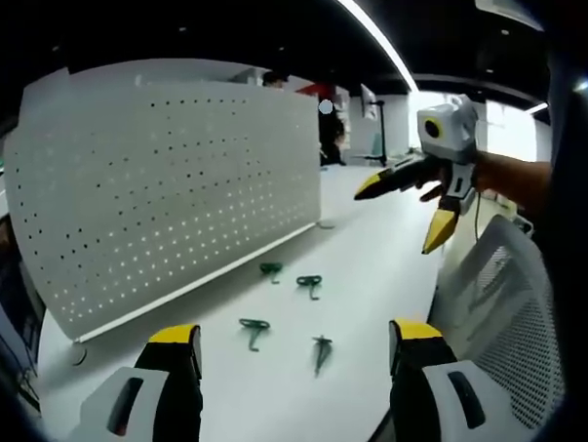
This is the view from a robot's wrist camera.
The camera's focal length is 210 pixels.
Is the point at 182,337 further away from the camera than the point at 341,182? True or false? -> false
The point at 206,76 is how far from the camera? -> 2.284 m
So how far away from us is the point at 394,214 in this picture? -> 0.659 m
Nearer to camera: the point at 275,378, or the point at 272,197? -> the point at 275,378
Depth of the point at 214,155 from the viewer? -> 0.337 m
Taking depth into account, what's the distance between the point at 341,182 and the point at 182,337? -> 1.187 m
